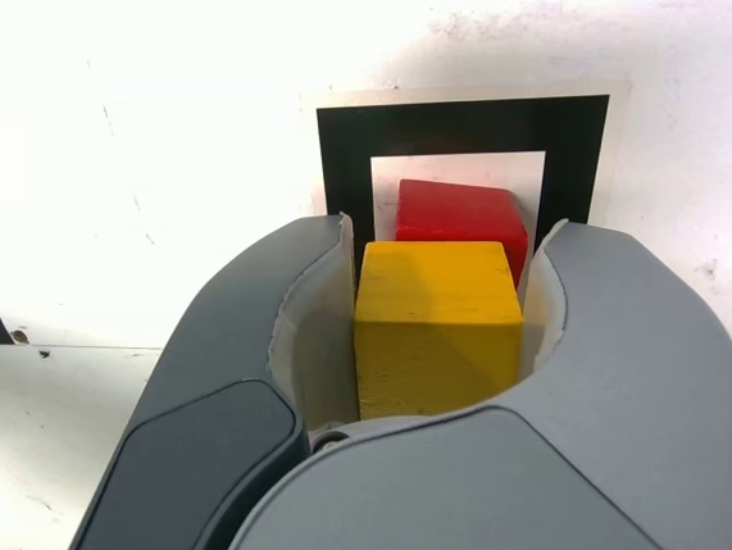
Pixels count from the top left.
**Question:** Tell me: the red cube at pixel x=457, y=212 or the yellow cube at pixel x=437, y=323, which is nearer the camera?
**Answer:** yellow cube

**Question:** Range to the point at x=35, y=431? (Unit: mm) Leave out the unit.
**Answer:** 284

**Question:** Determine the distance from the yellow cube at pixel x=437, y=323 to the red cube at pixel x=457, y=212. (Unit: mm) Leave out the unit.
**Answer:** 59

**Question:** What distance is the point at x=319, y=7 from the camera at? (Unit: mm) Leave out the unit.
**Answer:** 157

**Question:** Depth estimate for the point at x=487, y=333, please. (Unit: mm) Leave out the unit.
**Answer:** 117

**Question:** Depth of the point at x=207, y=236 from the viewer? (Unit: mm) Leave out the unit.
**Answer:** 205

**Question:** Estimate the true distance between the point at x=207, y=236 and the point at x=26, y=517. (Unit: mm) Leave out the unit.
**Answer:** 278

